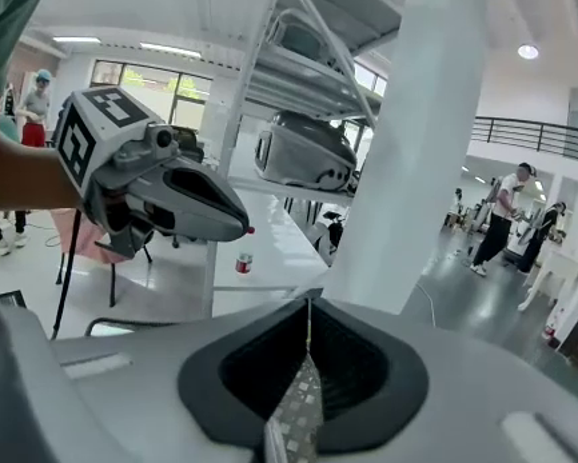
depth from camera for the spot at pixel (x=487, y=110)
Approx. 3031 mm.
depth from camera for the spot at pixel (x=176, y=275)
Approx. 1756 mm.
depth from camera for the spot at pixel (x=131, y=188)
Approx. 143 mm.
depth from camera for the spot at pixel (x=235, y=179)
Approx. 621 mm.
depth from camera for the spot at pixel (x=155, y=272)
Approx. 1697 mm.
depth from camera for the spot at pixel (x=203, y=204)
Approx. 167 mm.
